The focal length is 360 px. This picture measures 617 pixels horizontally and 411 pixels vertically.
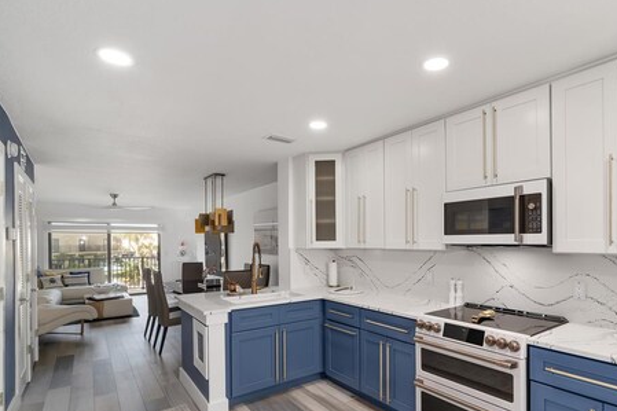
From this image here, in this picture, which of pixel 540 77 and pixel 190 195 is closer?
pixel 540 77

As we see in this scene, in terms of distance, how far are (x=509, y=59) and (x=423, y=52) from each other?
1.64 ft

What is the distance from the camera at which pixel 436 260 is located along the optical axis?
318 cm

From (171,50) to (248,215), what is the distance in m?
5.72

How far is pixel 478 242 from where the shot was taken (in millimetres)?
2410

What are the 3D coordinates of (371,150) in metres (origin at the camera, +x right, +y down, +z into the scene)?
(0.65, -0.53, 3.60)

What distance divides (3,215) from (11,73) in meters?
1.09

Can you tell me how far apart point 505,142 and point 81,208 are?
35.0 ft

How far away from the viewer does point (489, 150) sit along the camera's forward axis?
8.09ft

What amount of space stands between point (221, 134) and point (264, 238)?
3.56m

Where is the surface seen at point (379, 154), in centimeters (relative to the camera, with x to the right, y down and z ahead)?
(71, -48, 349)

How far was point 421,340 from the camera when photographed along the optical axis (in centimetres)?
242

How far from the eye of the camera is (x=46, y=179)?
618 centimetres

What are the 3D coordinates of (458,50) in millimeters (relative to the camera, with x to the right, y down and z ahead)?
(803, -813, 1910)

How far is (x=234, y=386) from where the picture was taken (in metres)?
3.10

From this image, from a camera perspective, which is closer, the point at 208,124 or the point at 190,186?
the point at 208,124

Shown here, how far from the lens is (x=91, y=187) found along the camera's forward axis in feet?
22.9

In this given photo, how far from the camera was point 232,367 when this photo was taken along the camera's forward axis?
312 centimetres

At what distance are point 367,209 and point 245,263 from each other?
15.1 ft

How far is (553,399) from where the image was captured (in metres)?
1.70

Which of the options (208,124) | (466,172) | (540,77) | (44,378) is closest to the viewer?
(540,77)

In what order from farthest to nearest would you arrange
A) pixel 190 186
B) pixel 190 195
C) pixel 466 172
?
pixel 190 195
pixel 190 186
pixel 466 172

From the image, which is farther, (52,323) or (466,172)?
(52,323)
